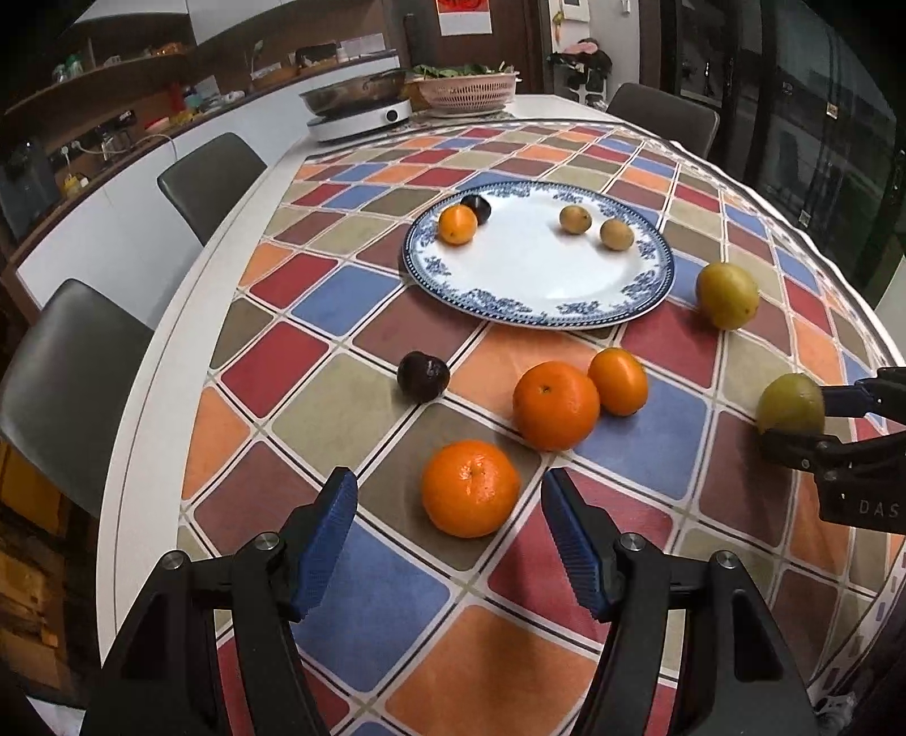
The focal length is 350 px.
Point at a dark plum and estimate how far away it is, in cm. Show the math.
Location: (423, 375)
Edge pixels: (397, 371), (446, 387)
Size in pixels = √((446 - 397)² + (387 - 371)²) = 52 px
Real size ≈ 2.7 cm
Depth = focal length × real size / size in pixels = 350 × 2.7 / 52 = 18.2 cm
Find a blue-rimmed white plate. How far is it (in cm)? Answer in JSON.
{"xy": [544, 306], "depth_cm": 20.7}
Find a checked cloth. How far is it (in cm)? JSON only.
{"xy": [351, 295], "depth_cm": 25.2}
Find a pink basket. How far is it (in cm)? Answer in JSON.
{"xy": [468, 91], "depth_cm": 53.3}
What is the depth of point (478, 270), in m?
0.244
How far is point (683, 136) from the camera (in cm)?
49.3
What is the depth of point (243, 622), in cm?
4.8
